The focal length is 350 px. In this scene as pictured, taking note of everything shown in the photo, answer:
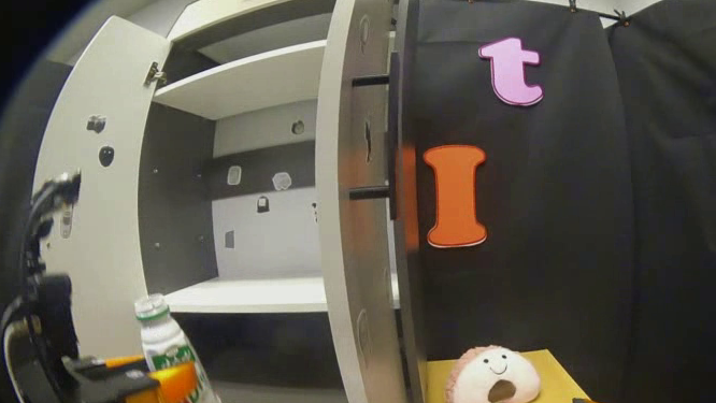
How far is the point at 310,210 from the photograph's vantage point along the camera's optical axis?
805 mm

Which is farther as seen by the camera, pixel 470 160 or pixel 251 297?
pixel 470 160

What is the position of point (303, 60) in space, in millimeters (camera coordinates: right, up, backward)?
(-121, 294, -585)

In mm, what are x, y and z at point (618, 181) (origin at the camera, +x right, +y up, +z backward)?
(759, 109, -814)

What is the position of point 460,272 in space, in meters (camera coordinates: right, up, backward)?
(0.279, -0.220, -0.889)

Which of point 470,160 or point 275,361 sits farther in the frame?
point 470,160

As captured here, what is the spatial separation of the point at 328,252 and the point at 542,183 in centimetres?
85.0

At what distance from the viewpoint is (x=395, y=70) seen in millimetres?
249

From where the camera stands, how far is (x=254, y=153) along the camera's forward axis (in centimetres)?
83.8

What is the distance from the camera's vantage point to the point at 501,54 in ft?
3.05

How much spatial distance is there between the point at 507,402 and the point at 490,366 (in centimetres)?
10.1

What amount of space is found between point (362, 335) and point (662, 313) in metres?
0.96

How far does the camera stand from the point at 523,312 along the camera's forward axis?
2.771ft

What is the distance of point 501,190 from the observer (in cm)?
89.2

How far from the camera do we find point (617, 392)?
72.8 centimetres

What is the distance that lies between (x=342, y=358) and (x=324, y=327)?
608mm

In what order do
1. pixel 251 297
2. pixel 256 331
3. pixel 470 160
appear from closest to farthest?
pixel 251 297, pixel 256 331, pixel 470 160

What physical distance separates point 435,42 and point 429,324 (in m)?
0.97

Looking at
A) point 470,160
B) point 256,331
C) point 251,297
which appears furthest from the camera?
point 470,160

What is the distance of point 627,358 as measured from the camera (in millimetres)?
733

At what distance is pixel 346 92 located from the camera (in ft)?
0.77

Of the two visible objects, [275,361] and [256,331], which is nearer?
[275,361]

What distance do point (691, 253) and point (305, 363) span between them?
1.04 metres
